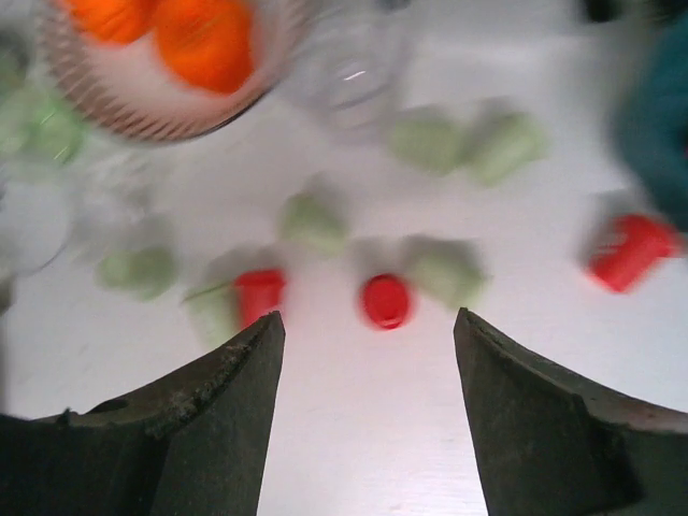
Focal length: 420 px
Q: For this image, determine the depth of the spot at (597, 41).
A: The spot at (597, 41) sits about 10.9 inches away.
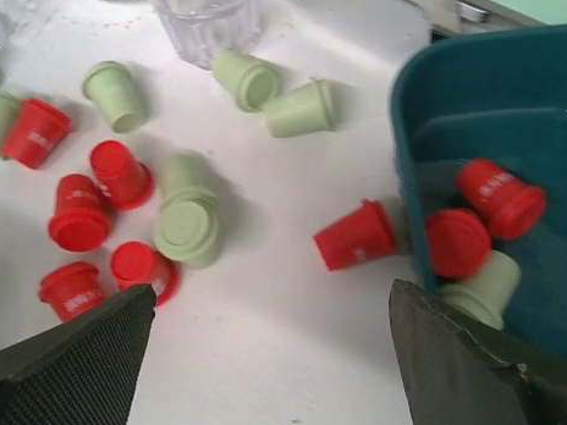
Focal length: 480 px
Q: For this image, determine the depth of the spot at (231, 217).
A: The spot at (231, 217) sits about 12.2 inches away.
